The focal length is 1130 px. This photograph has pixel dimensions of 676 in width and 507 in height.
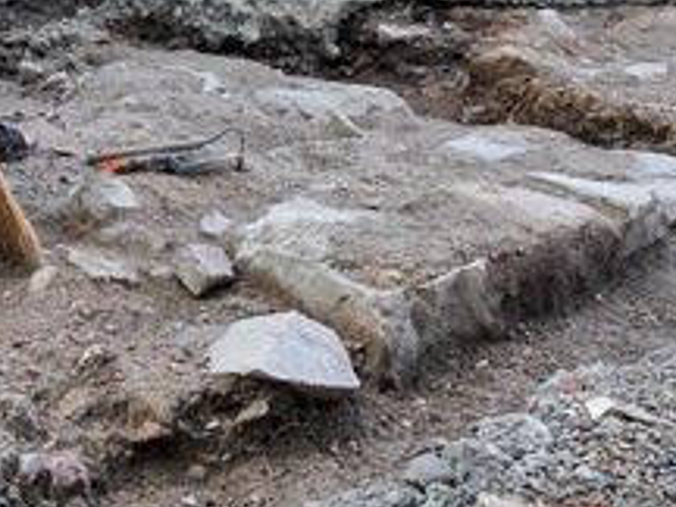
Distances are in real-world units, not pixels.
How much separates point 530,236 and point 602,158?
27.1 inches

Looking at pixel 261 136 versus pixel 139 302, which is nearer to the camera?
pixel 139 302

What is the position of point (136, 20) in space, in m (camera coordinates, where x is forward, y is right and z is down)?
(4.00, -0.73, -0.85)

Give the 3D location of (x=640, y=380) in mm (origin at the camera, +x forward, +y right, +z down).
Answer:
(1919, 455, 190)

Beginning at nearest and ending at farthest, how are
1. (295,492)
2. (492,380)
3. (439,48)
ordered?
1. (295,492)
2. (492,380)
3. (439,48)

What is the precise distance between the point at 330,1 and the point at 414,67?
0.40 metres

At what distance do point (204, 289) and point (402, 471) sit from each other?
614 mm

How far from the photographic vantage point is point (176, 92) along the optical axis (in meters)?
3.26

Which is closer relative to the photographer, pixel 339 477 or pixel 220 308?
pixel 339 477

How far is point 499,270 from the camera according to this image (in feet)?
7.50

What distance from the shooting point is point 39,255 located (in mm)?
2218

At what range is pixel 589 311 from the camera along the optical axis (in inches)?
96.6

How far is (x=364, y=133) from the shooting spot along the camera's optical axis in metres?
3.10

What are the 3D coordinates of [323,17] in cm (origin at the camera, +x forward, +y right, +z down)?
(402, -5, -84)

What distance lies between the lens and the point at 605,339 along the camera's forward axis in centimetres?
236

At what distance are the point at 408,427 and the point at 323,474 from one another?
21 cm

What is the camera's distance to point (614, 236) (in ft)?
8.41

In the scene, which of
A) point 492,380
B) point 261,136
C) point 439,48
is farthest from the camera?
point 439,48

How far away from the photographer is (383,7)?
4154 mm

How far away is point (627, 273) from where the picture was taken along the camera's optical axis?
260cm

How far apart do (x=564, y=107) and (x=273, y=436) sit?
187 centimetres

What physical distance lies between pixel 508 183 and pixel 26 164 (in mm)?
1137

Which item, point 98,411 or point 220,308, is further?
point 220,308
